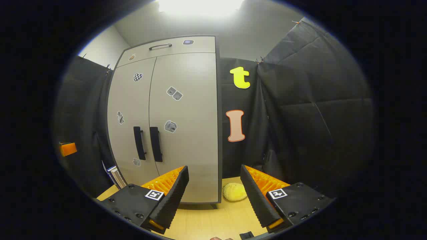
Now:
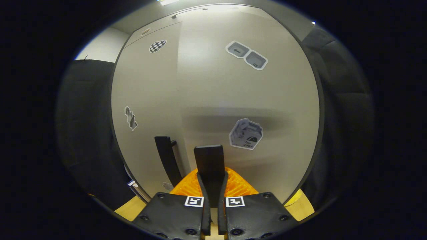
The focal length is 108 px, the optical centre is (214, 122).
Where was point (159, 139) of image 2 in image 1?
[135, 128]
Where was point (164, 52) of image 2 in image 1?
[141, 83]
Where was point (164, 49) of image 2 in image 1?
[141, 81]
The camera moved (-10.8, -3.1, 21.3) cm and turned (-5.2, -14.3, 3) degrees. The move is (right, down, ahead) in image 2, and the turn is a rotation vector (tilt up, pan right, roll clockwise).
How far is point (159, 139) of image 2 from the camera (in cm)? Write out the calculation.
In image 1: (135, 128)
Lens distortion: too large to triangulate
Estimated depth ≈ 15.1 cm
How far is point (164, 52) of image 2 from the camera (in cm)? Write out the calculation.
In image 1: (141, 83)
Lens distortion: too large to triangulate
Estimated depth ≈ 15.5 cm
